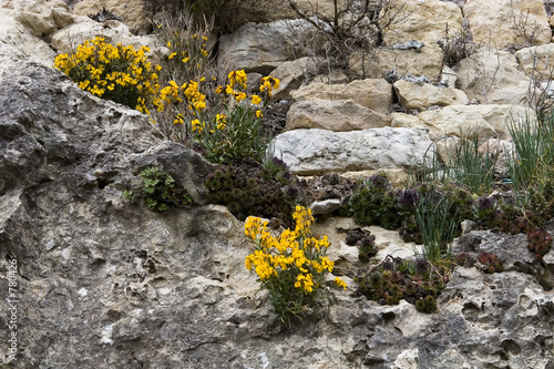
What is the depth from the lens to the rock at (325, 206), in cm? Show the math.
Edges: (309, 208), (341, 202)
Actual size across the view ≈ 21.6 cm
Apparent size = √((341 − 309)² + (208 − 202)²) = 33 px
Focal length ≈ 620 px
Depth = focal length × actual size ÷ apparent size = 620 × 21.6 ÷ 33 = 405.8 cm
